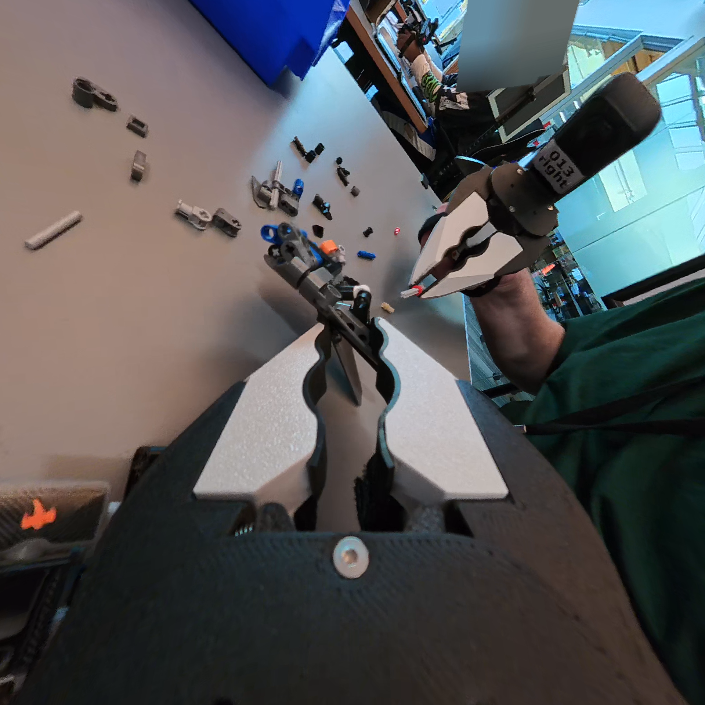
Of the surface at 302,572 and the surface at 369,424, the one sitting further away is the surface at 369,424.
The depth of the surface at 208,100 exceeds that of the surface at 11,4 by 7.3 centimeters.
Along the camera's viewing axis, the surface at 689,179 is 295.7 centimeters out.
Along the camera's viewing axis, the surface at 663,196 is 305.5 centimeters out.
The vector from the surface at 663,196 to the surface at 194,60 has a length of 459.1 centimeters.
The surface at 194,60 is at a depth of 21.3 centimeters.
The distance separating the surface at 208,100 and the surface at 369,424 is roughly 25.1 centimeters.
